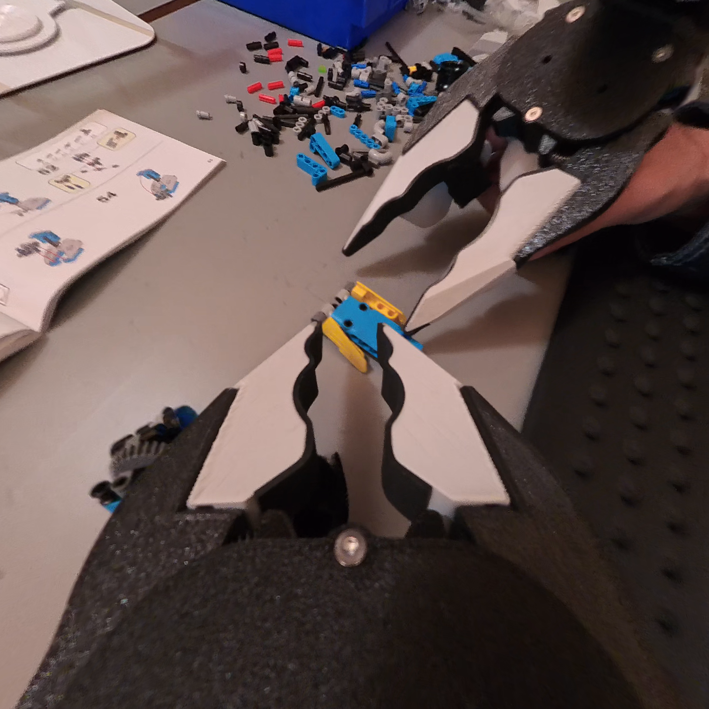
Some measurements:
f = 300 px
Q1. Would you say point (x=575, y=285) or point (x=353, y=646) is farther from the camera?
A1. Point (x=575, y=285) is the more distant one.

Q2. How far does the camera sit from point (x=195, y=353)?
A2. About 18.2 centimetres from the camera.

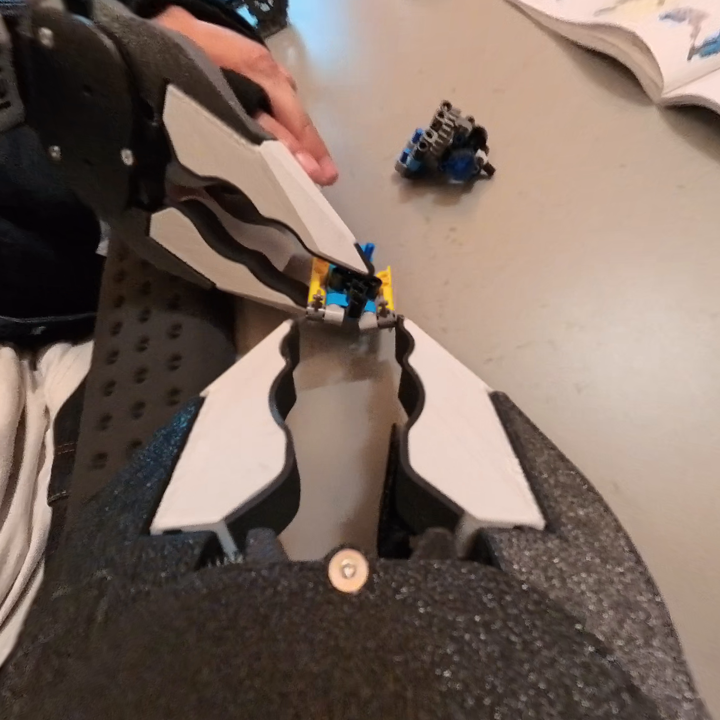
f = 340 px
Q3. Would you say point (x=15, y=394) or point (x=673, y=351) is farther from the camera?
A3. Point (x=15, y=394) is the more distant one.

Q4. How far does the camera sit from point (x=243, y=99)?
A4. About 14.1 centimetres from the camera.

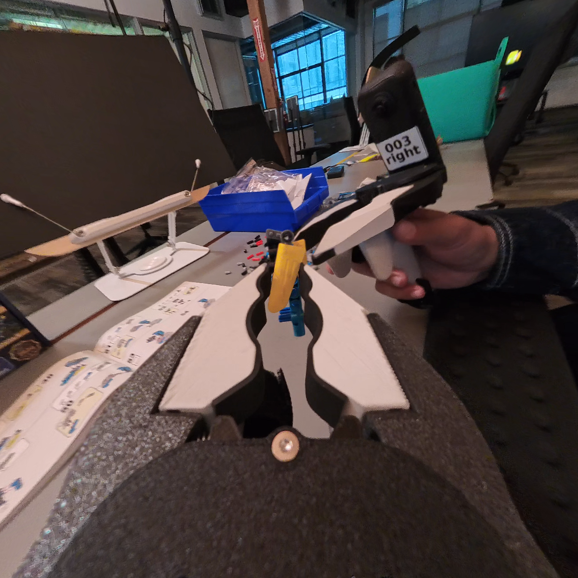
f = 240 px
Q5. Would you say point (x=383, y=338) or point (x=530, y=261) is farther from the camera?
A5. Point (x=530, y=261) is the more distant one.

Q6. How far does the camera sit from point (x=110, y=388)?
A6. About 25.8 centimetres from the camera.

